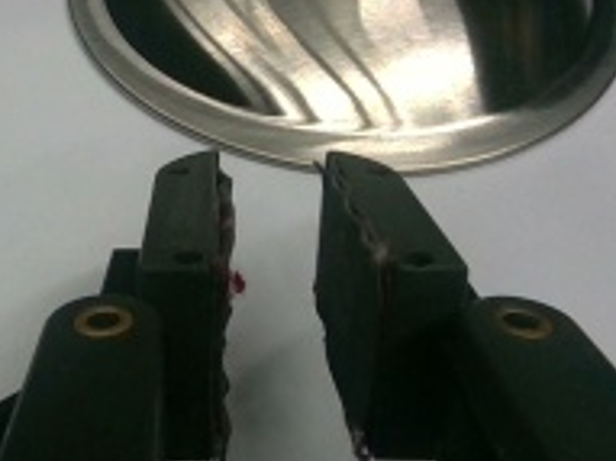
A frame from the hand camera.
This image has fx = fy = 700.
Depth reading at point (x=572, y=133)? 16.4 centimetres
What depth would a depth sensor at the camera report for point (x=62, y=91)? 15.6 centimetres
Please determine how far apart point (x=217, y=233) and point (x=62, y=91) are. 9.7 centimetres
